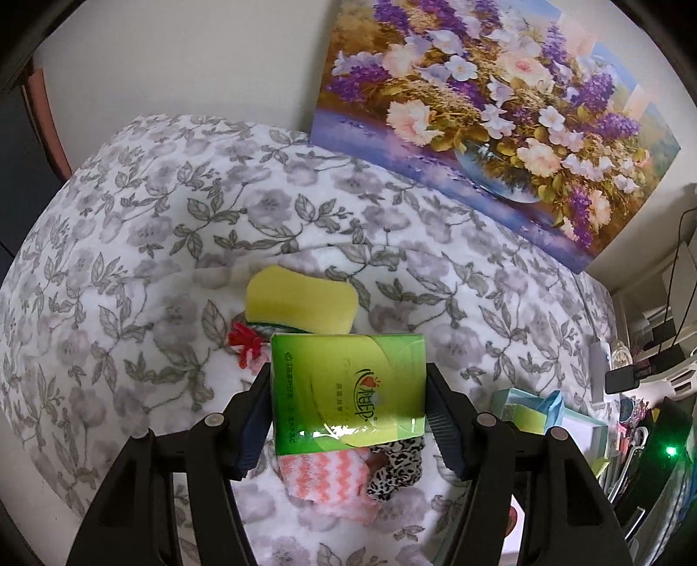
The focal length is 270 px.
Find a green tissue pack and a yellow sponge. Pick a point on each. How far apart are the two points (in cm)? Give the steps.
Green tissue pack: pixel (348, 386), depth ≈ 9.6 cm
Yellow sponge: pixel (301, 304), depth ≈ 21.8 cm
Gap across the image ≈ 4.8 cm
Depth gap = 21.8 − 9.6 = 12.2 cm
Distance = √(gap across the image² + depth gap²) = √(4.8² + 12.2²) = 13.1 cm
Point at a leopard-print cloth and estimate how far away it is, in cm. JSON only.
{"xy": [397, 466], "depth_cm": 18.5}
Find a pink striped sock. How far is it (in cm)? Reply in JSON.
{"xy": [326, 483], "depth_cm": 18.6}
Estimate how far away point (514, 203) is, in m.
0.360
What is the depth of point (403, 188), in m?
0.380
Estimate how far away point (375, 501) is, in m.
0.189
